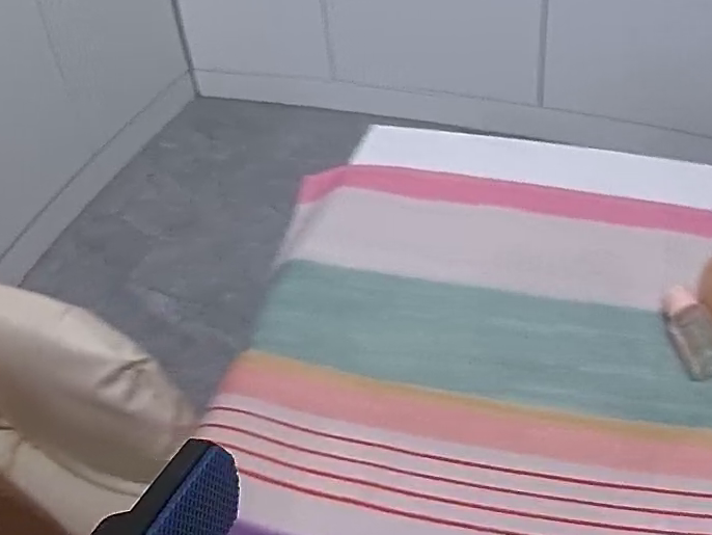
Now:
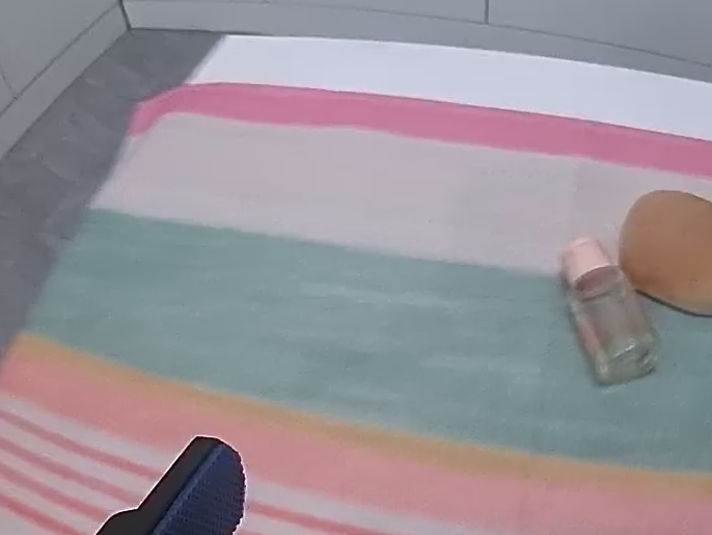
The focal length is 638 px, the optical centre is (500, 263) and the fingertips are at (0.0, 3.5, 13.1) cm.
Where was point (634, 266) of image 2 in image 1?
[710, 303]
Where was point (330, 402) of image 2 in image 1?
[517, 395]
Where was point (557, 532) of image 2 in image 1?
[675, 471]
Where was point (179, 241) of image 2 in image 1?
[377, 286]
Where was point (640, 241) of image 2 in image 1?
[711, 287]
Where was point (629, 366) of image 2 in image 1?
out of view
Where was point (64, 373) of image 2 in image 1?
[299, 381]
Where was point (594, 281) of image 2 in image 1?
[685, 313]
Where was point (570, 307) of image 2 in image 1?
[671, 331]
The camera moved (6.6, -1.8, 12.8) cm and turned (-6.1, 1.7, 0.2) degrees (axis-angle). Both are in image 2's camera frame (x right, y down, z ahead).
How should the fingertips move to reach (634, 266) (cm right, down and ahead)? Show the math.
Match in image 1: (710, 303)
Lens distortion: too large to triangulate
Depth by eye ≈ 27.9 cm
Right of the camera = (x - centre x) · depth / focal length = (634 - 500) · 27.9 / 638 = 5.9 cm
Down from the camera = (y - centre y) · depth / focal length = (266 - 263) · 27.9 / 638 = 0.1 cm
From the fingertips = (right, down, depth) - fingertips = (5.9, 0.1, 27.9) - (0.0, 3.5, 13.1) = (5.9, -3.4, 14.8) cm
Between the fingers? no
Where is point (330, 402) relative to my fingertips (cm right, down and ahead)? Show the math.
Match in image 1: (517, 395)
Lens distortion: small
Corrected for the turn = (517, 395) rotated by (6.1, -1.7, -0.2) degrees = (498, 325)
Shift in x = 498 - 330 = 168 px
Pixels from centre = 498 - 500 = -2 px
Depth = (focal length · move right - pixels from centre · move ahead) / shift = (638 · 6.6 - (-2) · 12.8) / 168 = (4210.8 - (-25.6)) / 168 = 4236.4 / 168 = 25.2 cm
Right of the camera ≈ -7.0 cm
Down from the camera ≈ 5.7 cm
From the fingertips = (right, down, depth) - fingertips = (-7.0, 5.7, 25.2) - (0.0, 3.5, 13.1) = (-7.0, 2.2, 12.1) cm
Between the fingers? no
